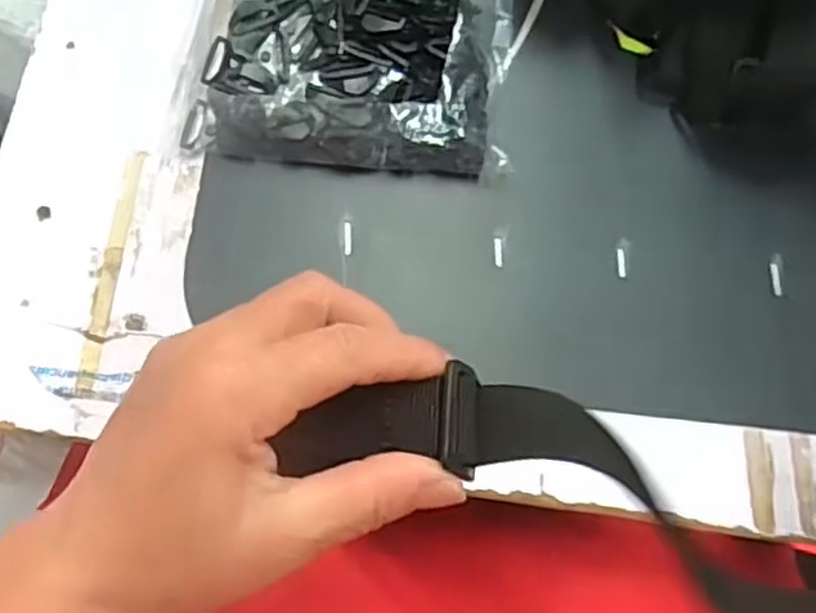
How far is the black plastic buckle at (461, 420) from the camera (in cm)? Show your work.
Endpoints: (460, 361), (456, 476)
Actual span ≈ 3.5 cm
Apparent span = sqrt((460 - 456)^2 + (476 - 361)^2) = 115 px
Focal length ≈ 780 px
Distance = focal length * actual span / apparent span = 780 * 3.5 / 115 = 23.7 cm
